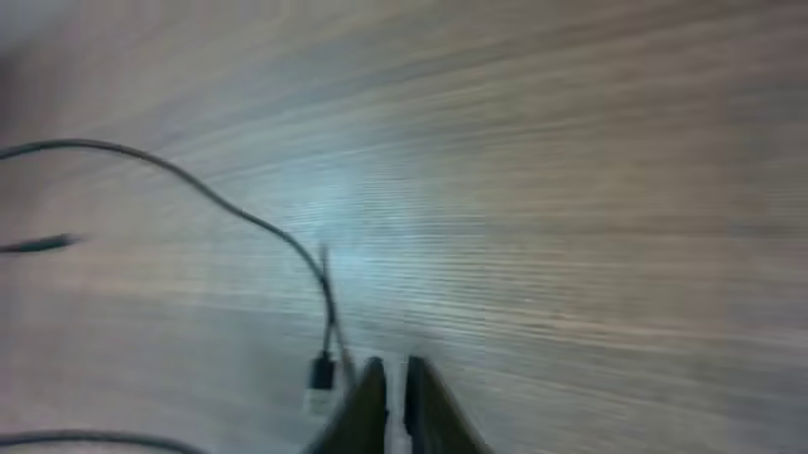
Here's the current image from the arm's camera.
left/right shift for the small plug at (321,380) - 4.8 centimeters left
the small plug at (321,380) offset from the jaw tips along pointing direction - 11.3 centimeters
